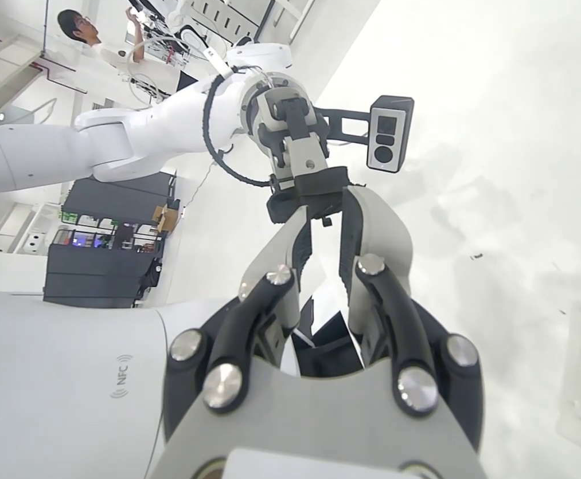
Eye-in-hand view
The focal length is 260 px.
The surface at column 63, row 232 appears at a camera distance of 4092 mm.
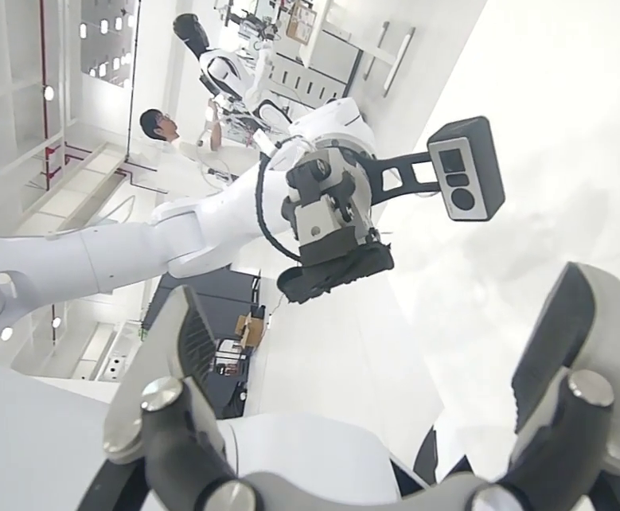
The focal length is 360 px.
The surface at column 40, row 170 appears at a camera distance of 6490 mm.
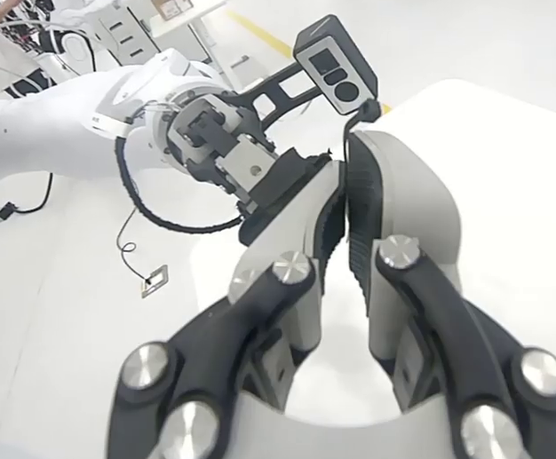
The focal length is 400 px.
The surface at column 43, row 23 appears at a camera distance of 2494 mm.
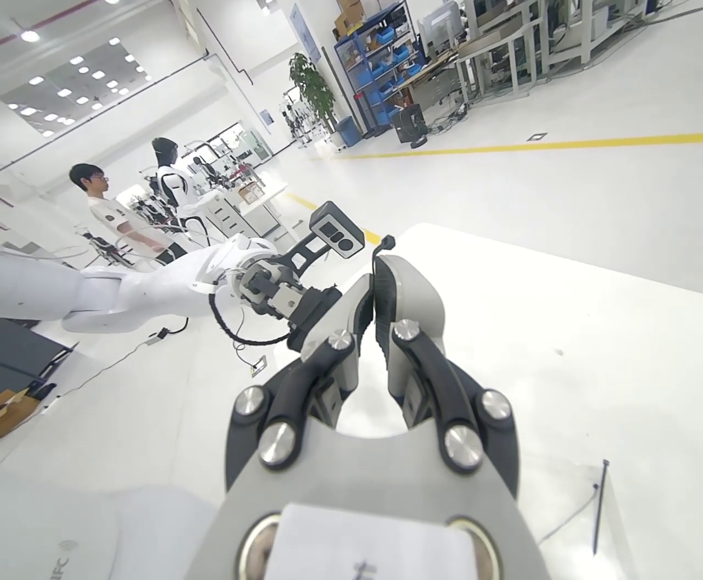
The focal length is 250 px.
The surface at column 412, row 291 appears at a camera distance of 99 mm.
